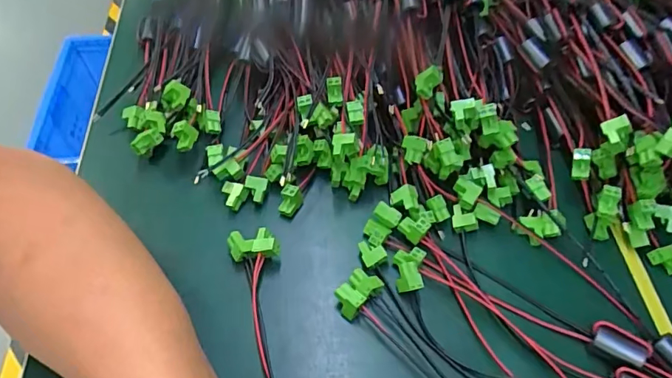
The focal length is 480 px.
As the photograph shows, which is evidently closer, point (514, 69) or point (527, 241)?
point (527, 241)

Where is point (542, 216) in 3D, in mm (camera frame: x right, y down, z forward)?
(143, 19, 332)

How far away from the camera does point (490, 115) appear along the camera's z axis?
0.320 meters

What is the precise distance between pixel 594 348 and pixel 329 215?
0.186m

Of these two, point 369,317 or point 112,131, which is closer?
point 369,317

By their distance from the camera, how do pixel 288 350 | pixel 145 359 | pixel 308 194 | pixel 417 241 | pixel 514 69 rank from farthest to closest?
pixel 514 69 > pixel 308 194 > pixel 417 241 > pixel 288 350 > pixel 145 359

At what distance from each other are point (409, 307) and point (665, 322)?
0.510 feet

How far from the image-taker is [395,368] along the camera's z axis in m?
0.286

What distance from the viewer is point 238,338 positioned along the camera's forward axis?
0.288 meters

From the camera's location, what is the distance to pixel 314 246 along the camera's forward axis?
0.331m

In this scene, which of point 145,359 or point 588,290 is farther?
point 588,290

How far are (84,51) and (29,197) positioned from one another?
1.204 m

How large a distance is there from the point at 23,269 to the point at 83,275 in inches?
1.08

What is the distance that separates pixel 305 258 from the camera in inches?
12.88

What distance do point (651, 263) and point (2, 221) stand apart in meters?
0.394

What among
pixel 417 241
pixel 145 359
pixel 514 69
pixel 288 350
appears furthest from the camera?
pixel 514 69

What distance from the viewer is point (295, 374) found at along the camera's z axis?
0.284m

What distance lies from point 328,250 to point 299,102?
11.4 centimetres

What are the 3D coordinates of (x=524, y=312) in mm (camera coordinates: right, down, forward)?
(121, 80, 307)

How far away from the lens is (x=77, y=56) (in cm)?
129.6

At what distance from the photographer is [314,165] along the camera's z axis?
362 millimetres

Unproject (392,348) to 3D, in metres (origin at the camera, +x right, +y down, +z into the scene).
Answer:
(0.035, 0.098, 0.293)

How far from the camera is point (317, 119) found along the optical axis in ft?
1.138
